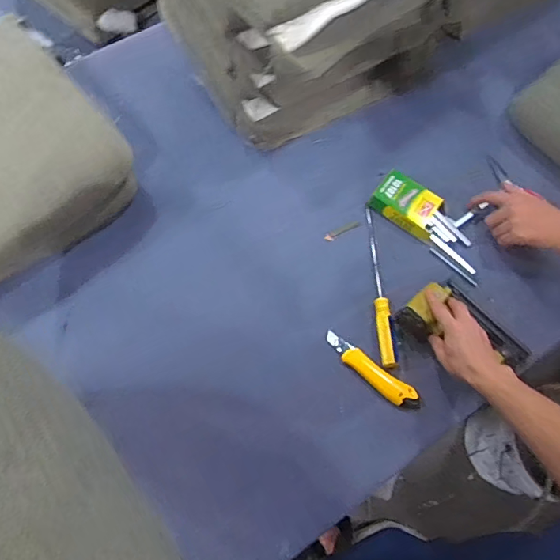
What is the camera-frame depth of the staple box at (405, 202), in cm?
80.5
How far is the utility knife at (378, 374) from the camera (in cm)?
70.6
